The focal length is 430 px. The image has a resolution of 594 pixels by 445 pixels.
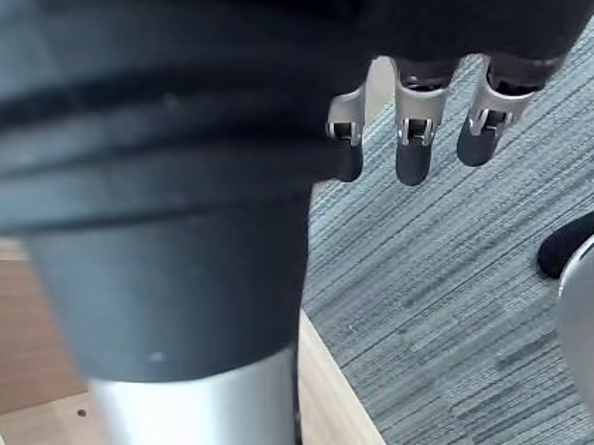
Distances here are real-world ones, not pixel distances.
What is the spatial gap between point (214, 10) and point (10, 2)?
1.7cm

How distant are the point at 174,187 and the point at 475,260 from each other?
57.7 centimetres

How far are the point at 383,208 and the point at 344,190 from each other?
0.234 feet

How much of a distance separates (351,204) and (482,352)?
289 millimetres

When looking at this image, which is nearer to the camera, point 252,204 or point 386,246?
point 252,204

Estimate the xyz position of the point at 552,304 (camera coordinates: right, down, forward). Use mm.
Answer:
(327, 104, 508)

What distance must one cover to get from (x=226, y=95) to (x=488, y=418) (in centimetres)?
61.7

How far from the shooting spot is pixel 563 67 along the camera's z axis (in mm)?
529

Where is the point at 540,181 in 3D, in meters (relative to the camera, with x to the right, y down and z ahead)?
(0.313, -0.054, 0.529)

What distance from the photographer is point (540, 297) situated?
0.514m

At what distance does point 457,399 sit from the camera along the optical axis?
55.2 centimetres

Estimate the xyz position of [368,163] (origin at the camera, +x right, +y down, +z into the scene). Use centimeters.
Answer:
(10.7, -8.8, 64.9)

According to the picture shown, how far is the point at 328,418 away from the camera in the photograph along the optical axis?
0.587m

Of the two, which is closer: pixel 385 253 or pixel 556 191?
pixel 556 191

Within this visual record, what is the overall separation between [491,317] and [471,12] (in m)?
0.549

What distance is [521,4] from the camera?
0.234 ft

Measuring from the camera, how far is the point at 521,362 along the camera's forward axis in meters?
0.517

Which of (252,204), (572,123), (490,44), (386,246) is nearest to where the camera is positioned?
(252,204)

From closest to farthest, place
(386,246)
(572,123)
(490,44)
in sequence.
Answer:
(490,44) → (572,123) → (386,246)

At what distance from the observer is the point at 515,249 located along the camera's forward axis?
535mm

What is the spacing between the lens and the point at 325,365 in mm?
629

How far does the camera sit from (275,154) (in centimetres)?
5.0

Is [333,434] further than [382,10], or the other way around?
[333,434]
